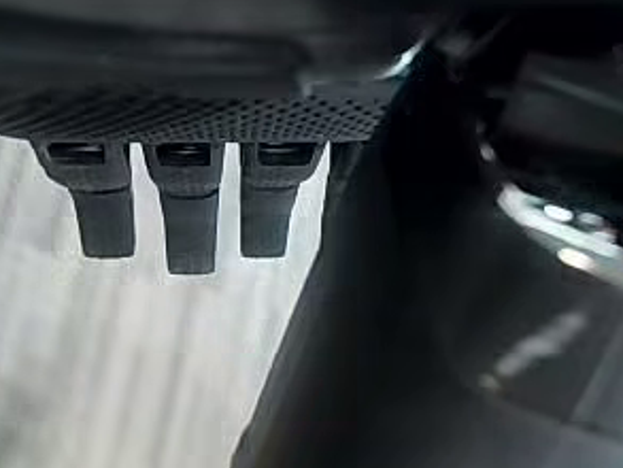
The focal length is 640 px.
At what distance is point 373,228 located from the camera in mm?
64

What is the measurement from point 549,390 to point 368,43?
0.112 feet

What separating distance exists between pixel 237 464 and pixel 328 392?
24mm

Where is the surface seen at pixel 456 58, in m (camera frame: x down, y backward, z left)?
(-0.017, -0.063, -0.014)

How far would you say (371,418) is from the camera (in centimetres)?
6.3

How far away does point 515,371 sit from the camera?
5.6 cm

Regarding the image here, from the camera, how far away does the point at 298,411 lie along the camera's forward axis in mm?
70

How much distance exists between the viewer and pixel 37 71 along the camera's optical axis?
6.2cm

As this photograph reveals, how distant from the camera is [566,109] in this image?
5.7 centimetres

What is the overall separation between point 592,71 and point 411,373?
1.20 inches

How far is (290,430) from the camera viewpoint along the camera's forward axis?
71mm

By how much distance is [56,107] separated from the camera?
3.05 inches

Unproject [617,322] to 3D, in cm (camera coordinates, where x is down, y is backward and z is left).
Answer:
(0.7, -5.4, -2.4)

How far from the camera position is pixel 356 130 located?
9.3cm

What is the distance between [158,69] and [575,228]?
4.0 cm

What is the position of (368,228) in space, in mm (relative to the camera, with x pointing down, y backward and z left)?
(-1, -64, -6)

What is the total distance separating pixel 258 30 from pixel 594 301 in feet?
0.118

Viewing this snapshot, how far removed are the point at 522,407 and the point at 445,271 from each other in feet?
0.042
